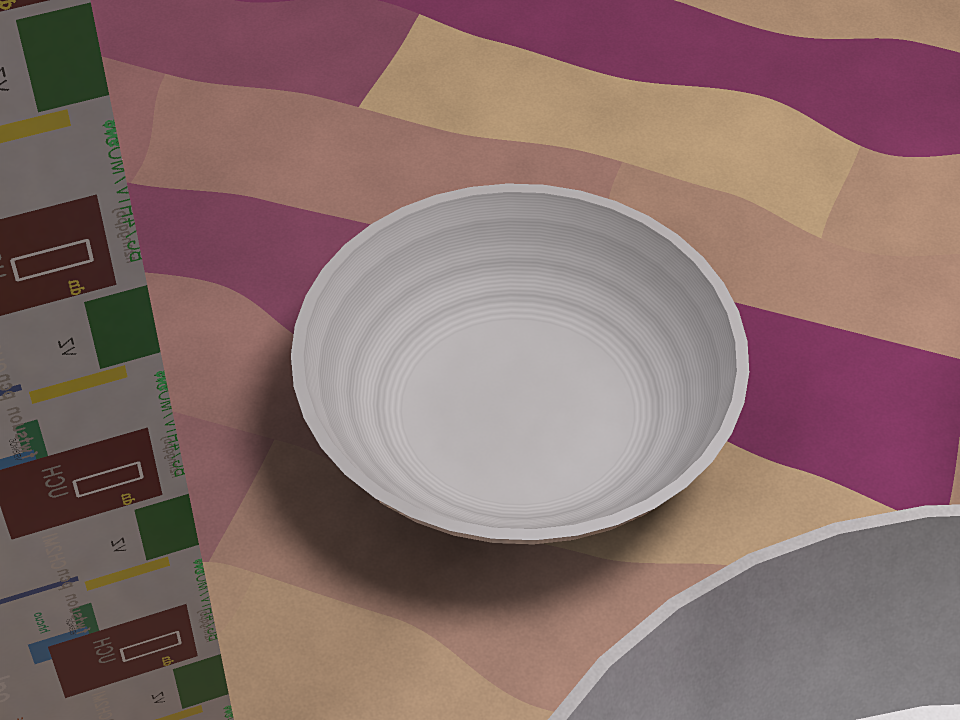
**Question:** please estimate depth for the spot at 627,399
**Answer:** Approximately 483mm

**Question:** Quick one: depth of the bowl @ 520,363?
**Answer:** Approximately 490mm

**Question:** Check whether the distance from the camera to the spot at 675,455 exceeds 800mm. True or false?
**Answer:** False

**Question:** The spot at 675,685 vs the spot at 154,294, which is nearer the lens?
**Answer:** The spot at 675,685

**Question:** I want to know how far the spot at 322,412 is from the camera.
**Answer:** Approximately 456mm

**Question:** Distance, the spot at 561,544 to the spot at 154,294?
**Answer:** Approximately 134mm

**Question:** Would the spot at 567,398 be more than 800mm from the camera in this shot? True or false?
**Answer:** False

